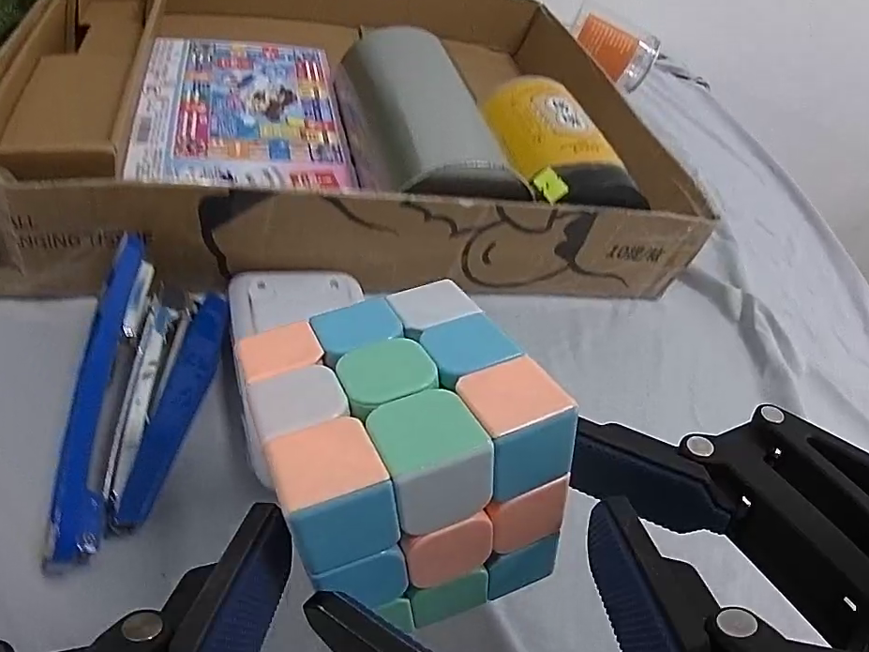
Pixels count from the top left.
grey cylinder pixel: (423, 111)
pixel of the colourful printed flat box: (243, 119)
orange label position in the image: (614, 43)
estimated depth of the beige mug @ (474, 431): not in the image
